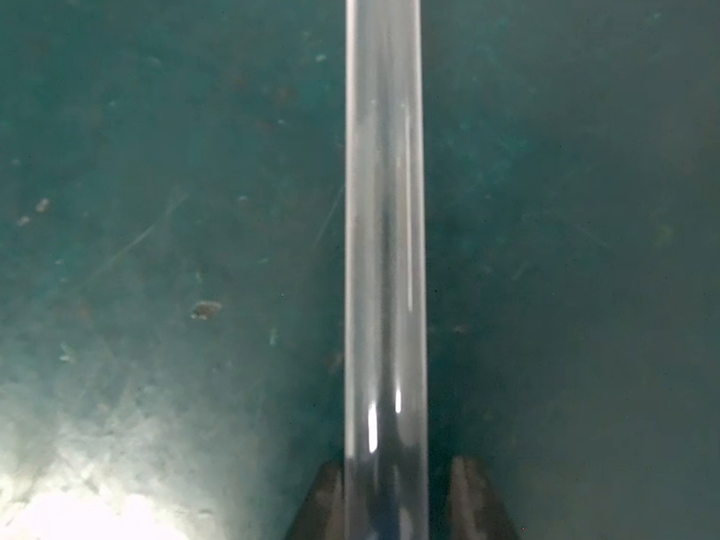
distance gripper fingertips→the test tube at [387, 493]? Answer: 0.2 centimetres
